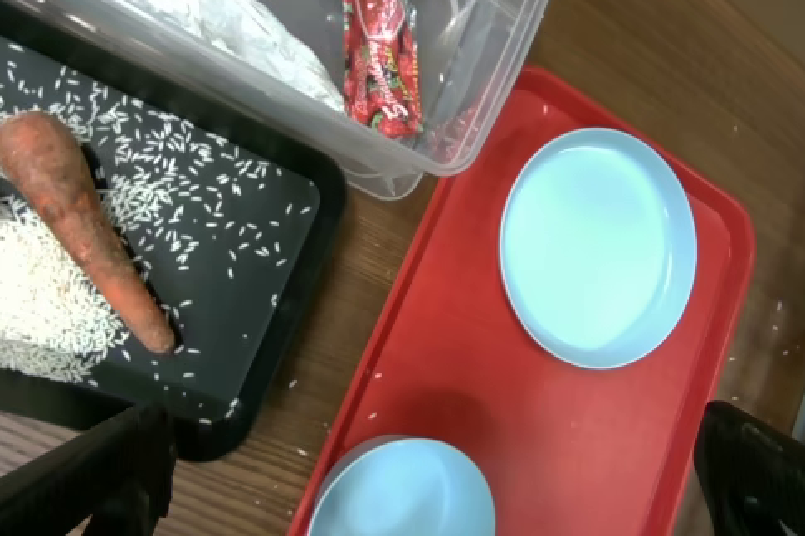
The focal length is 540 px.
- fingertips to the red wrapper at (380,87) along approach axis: 0.295 m.
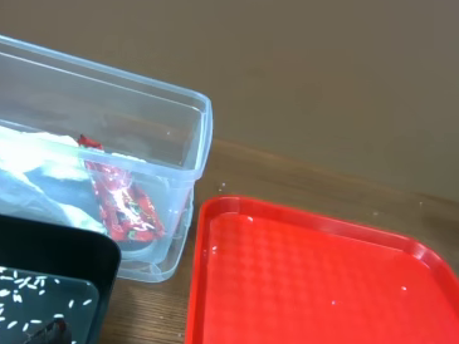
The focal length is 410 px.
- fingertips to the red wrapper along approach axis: 0.195 m.
